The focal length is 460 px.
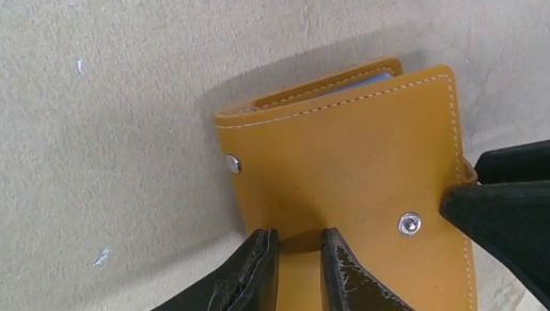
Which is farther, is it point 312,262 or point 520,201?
point 312,262

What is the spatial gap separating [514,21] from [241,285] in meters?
0.16

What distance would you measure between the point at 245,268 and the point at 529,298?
0.684ft

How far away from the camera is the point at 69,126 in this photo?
136 mm

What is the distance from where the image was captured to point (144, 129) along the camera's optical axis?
0.470ft

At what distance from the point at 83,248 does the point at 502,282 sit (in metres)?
0.20

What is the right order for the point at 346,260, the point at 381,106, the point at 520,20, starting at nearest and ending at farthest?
the point at 346,260, the point at 381,106, the point at 520,20

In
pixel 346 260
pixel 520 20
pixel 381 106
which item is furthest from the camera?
pixel 520 20

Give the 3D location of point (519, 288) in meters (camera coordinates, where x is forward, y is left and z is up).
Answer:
(0.235, -0.133, -0.072)

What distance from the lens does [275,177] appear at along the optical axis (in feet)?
0.48

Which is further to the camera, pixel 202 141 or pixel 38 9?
pixel 202 141

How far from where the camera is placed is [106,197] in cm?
14.4

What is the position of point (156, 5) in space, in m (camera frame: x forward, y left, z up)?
(0.135, 0.033, 0.043)

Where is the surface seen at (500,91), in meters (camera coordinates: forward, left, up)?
(0.192, -0.099, 0.028)

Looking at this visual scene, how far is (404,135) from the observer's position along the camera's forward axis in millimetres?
148

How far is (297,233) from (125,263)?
0.183 feet

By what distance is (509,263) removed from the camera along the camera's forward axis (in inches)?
5.55

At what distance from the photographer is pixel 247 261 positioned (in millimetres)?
110

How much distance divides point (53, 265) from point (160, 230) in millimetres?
32

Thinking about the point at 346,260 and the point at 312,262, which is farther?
the point at 312,262

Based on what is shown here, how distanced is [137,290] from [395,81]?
0.356 feet

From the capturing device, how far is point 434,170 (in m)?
0.15

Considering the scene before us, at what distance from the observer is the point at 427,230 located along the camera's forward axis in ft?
0.52
